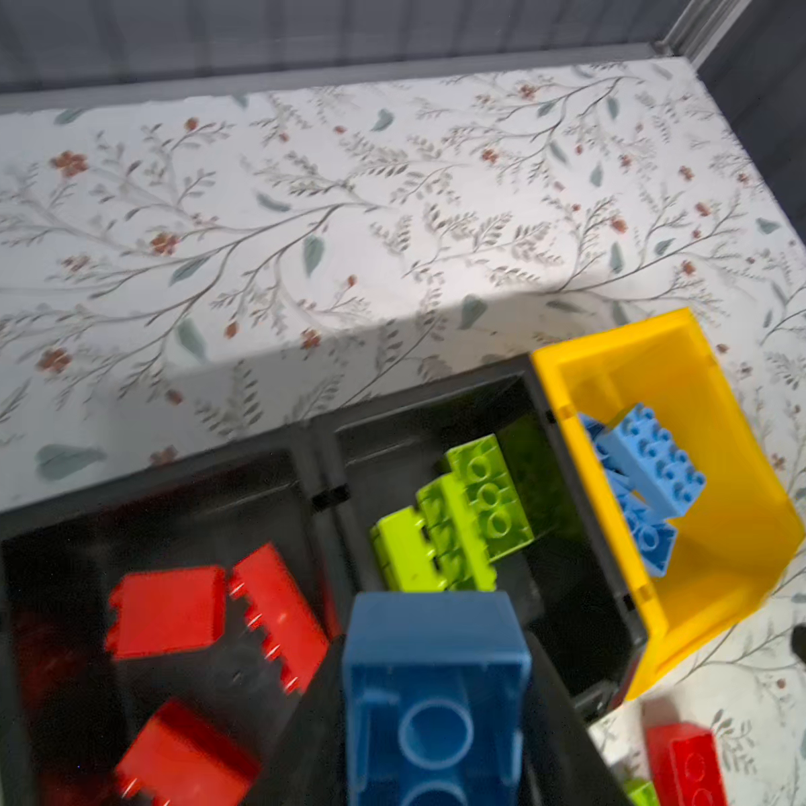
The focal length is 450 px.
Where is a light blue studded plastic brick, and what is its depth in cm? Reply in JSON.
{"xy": [639, 446], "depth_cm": 27.6}
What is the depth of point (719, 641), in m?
0.30
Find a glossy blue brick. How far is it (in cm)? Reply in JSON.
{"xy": [455, 759], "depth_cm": 7.1}
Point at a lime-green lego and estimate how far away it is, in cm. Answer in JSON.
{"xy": [477, 463], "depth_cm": 27.3}
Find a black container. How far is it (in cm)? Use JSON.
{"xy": [594, 633], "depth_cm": 23.4}
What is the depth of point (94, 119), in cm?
29.7
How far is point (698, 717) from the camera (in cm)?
28.5
